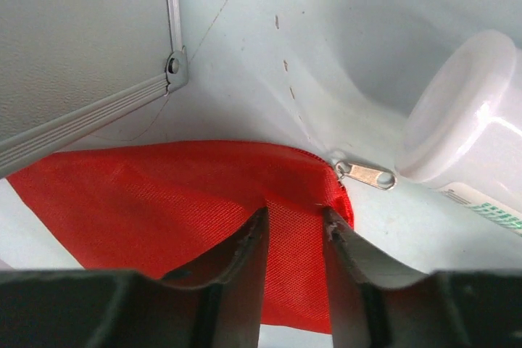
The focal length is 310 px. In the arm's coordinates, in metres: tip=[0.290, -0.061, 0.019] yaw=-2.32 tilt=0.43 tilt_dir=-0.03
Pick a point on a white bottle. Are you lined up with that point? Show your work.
White bottle: pixel (504, 144)
Spot straight below the gripper: (294, 214)
Error right in the image ≈ 0.064 m
Error up in the image ≈ 0.062 m
Image right, in the arm's axes = (cos(yaw), sin(yaw)) = (cos(-2.32), sin(-2.32)) = (-0.681, -0.732)
Image up, in the arm's axes = (-sin(yaw), cos(yaw)) = (0.732, -0.681)
Move = error right × image right + error up × image up = 0.064 × (-0.681, -0.732) + 0.062 × (0.732, -0.681) = (0.002, -0.089) m
Target = tip + move = (0.290, -0.061) + (0.002, -0.089) = (0.292, -0.150) m
Distance to move = √(0.002² + (-0.089)²) = 0.089 m
Lined up (within 0.02 m)? 0.089 ≥ 0.02, so no
